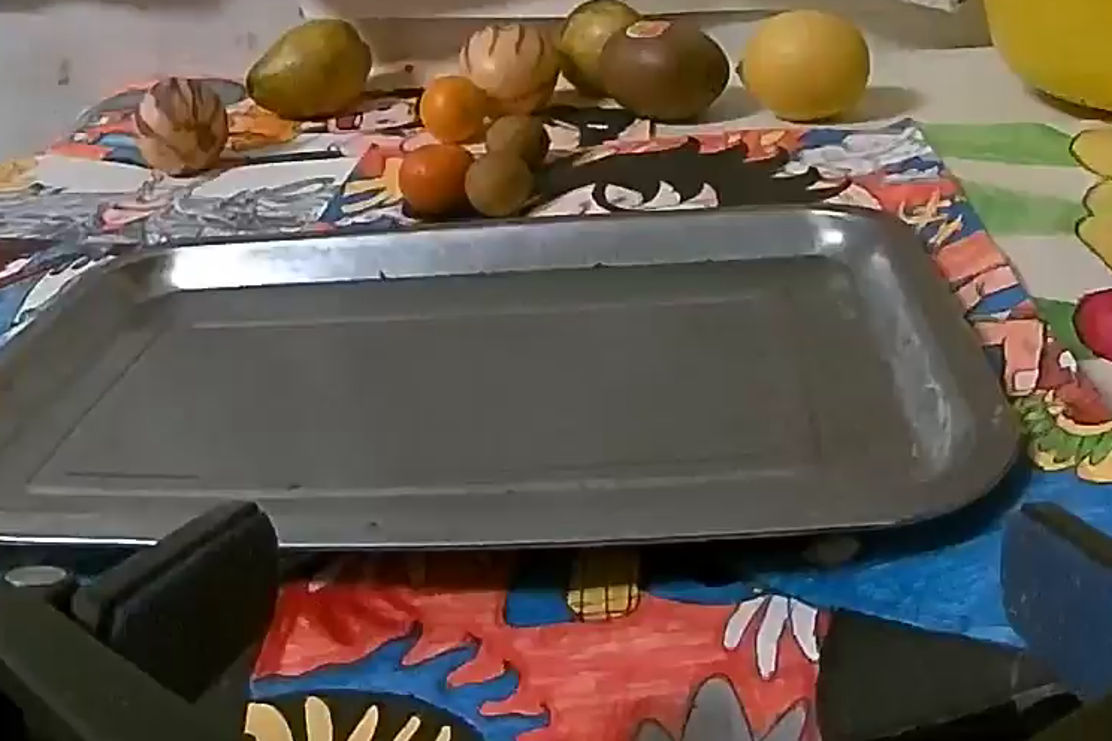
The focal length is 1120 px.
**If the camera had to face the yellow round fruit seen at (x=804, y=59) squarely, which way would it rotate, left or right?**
right

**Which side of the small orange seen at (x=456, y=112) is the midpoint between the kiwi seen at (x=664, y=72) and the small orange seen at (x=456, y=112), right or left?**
right

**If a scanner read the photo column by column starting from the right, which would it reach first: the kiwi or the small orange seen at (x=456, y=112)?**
the kiwi

